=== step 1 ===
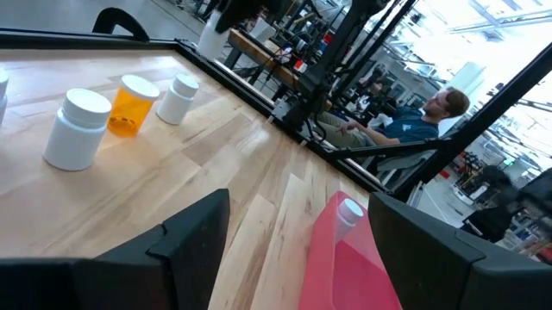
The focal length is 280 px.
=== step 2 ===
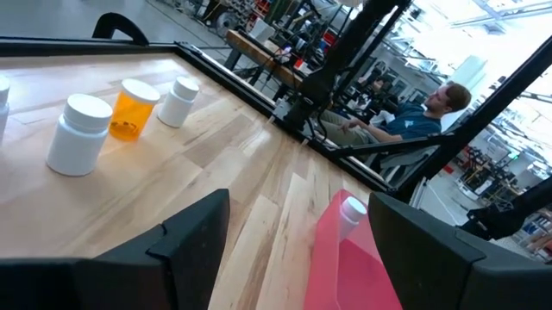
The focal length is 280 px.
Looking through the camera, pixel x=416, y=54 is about 175 in away.
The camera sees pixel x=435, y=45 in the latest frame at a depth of 179 in.
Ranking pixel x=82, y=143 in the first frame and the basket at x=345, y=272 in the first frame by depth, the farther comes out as the basket at x=345, y=272 in the first frame.
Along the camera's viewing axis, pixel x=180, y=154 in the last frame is 16 in out.
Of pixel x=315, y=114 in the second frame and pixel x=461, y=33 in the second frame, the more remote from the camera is pixel x=461, y=33 in the second frame.
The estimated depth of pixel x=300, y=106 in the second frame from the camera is 29 in.
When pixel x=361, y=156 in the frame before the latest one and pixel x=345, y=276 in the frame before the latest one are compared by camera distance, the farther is pixel x=361, y=156 in the frame before the latest one.
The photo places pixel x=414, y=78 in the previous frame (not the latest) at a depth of 175 in.
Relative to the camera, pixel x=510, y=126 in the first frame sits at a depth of 153 in.
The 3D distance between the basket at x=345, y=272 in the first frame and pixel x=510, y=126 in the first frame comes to 187 in.
